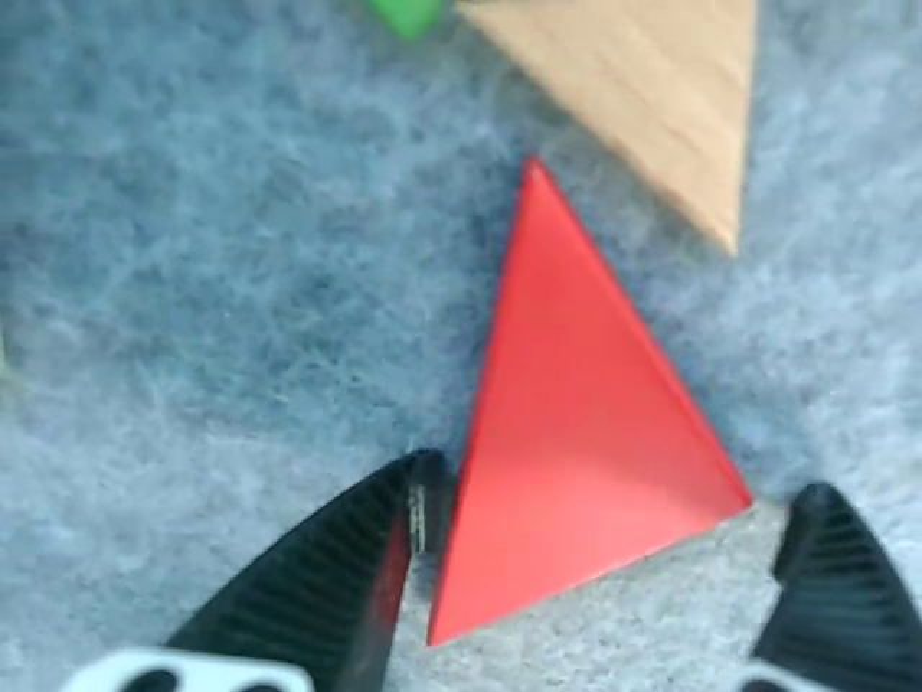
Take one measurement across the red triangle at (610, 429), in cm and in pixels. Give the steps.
True span ≈ 4.1 cm
Endpoints: (477, 401), (725, 453)
Apparent span = √((725 - 477)² + (453 - 401)²) = 253 px
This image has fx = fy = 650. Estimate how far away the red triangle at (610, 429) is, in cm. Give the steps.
Depth = focal length × true span / apparent span = 650 × 4.1 / 253 = 10.5 cm
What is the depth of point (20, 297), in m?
0.105
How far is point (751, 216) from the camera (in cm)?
9.4
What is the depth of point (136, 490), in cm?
12.3
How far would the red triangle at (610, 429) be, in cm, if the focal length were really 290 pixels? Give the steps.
Depth = focal length × true span / apparent span = 290 × 4.1 / 253 = 4.7 cm
